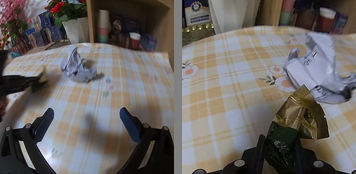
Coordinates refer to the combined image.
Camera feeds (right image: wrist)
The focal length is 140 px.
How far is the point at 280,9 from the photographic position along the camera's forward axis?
31.7 centimetres

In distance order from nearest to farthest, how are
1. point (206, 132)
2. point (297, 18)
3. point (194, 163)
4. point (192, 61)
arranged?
point (194, 163) → point (206, 132) → point (192, 61) → point (297, 18)

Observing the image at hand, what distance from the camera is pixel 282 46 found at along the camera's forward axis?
1.003 ft

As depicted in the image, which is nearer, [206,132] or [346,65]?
[206,132]

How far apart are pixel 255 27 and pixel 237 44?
0.305 feet

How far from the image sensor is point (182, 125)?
0.141 metres

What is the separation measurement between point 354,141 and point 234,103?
0.573ft

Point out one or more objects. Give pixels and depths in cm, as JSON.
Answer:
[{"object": "crumpled white paper", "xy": [314, 70], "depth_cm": 17.9}, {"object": "yellow plaid tablecloth", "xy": [192, 111], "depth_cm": 15.7}, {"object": "gold tray", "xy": [185, 39], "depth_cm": 37.2}]

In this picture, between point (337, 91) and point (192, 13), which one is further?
point (192, 13)

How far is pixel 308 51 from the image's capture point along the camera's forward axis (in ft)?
0.646

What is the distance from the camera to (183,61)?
0.237 m

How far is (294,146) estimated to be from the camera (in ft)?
0.335

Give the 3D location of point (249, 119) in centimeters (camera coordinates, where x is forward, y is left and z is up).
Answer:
(16.0, 2.5, -3.9)

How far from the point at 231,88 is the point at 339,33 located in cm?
60.4

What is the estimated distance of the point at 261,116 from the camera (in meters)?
0.165

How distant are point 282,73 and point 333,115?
108 mm

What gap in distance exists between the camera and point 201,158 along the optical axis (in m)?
0.117

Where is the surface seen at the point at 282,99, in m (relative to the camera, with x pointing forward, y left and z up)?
(0.189, -0.020, -0.017)
